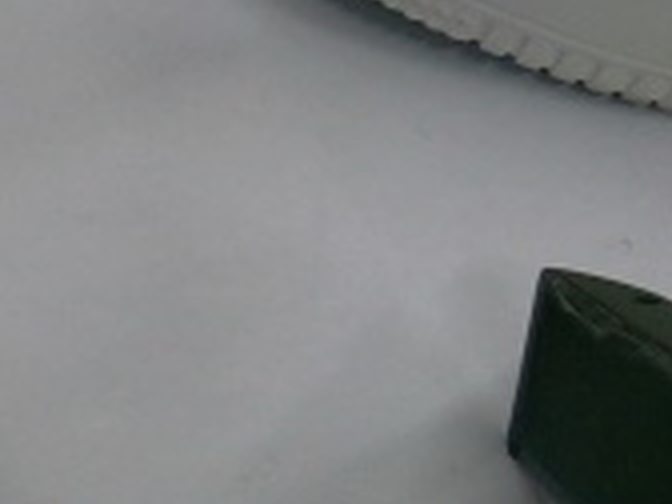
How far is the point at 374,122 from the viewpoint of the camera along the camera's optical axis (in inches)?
5.24

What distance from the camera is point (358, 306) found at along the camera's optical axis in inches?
4.58

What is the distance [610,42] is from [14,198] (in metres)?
0.083

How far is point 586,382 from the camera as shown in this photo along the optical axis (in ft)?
0.288

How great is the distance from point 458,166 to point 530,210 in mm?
11

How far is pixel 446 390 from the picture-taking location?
11.3 centimetres

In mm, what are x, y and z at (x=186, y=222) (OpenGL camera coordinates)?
(-20, 4, -118)

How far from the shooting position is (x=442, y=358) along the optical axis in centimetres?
11.5

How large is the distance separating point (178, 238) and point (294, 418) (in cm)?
2.9

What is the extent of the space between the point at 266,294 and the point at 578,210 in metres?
0.046

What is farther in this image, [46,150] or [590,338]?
[46,150]

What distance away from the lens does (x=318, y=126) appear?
0.131 meters

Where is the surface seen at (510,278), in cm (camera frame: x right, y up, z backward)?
(2.2, -0.4, -12.4)

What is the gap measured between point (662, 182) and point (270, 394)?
0.067 meters

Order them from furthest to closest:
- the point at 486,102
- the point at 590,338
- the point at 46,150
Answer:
the point at 486,102
the point at 46,150
the point at 590,338

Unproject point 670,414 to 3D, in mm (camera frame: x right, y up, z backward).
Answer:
(27, -14, -80)

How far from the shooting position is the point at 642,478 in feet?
0.269

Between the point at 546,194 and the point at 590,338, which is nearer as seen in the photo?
the point at 590,338

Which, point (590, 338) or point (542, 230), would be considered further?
point (542, 230)

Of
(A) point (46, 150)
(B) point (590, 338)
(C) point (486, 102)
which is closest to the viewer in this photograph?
(B) point (590, 338)

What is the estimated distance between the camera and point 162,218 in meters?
0.117

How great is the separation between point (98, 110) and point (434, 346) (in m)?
0.057

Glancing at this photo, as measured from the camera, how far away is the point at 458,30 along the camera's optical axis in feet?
0.446
